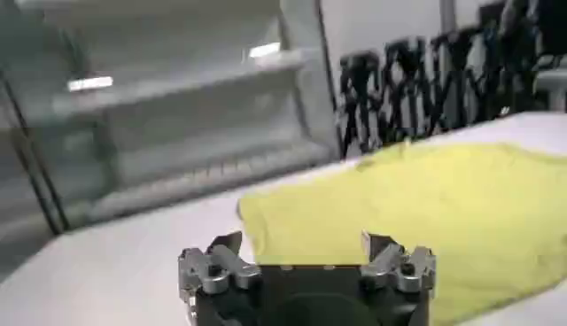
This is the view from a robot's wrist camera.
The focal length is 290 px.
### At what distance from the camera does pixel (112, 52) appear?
1.25 meters

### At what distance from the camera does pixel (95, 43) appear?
1.23 meters

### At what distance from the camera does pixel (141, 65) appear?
1.22 meters

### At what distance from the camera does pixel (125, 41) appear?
1.25 meters

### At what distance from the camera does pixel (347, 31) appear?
1.59 meters

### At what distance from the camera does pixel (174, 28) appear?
1.28 meters

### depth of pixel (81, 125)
1.09 meters

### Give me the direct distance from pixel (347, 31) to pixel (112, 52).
1.17 meters

